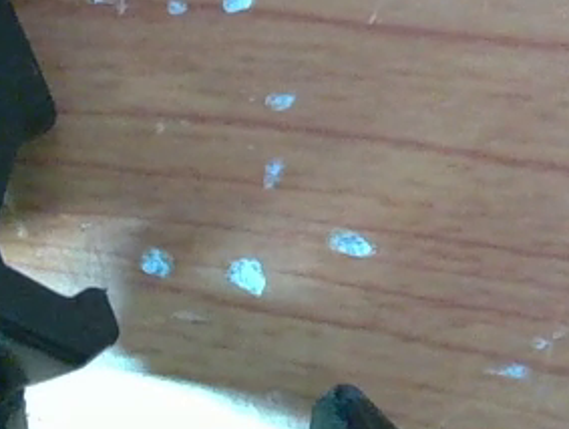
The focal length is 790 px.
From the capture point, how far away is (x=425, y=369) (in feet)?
0.316

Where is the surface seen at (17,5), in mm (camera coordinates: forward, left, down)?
(98, 35, -27)

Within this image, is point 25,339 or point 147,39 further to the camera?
point 147,39

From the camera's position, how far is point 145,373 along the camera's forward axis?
4.18 inches

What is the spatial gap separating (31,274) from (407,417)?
0.052 meters

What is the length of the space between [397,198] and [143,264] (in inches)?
1.32

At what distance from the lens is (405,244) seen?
93 mm

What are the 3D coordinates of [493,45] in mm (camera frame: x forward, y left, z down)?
(86, -22, -18)

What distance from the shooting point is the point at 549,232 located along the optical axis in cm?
8.9

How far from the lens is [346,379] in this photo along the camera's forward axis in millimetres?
99

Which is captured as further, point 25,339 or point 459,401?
point 459,401

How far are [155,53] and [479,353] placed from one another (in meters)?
0.051

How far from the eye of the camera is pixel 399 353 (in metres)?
0.097

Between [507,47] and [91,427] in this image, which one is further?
[91,427]

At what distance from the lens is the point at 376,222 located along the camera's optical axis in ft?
0.307

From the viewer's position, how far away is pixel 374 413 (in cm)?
8.7

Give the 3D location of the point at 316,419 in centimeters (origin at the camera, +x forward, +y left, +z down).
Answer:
(9.9, -0.4, 2.5)

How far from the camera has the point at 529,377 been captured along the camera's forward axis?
0.094 m

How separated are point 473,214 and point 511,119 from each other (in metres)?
0.011

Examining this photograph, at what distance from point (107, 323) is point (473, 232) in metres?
0.041

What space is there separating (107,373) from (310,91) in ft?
0.157
